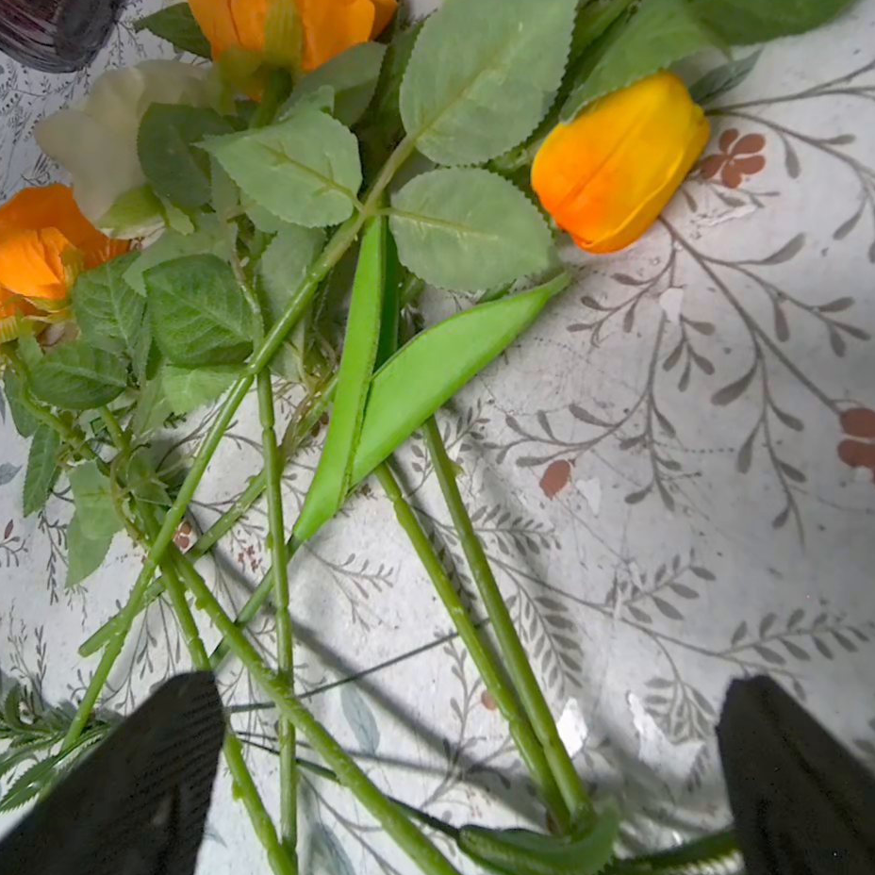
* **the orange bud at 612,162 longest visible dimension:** 4.3 centimetres
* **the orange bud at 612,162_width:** 3.0 centimetres
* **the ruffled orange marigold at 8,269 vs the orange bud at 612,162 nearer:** The orange bud
